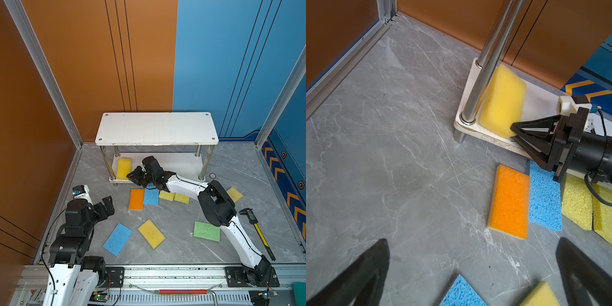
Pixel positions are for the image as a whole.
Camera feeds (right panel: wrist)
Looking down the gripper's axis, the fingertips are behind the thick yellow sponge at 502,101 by 26 cm.
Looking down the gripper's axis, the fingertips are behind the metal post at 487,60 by 17 cm.
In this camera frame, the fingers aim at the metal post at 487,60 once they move up.
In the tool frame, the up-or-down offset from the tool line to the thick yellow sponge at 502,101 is 2 cm up.
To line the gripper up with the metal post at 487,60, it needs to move 2 cm right.
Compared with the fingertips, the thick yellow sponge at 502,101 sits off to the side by 6 cm right.
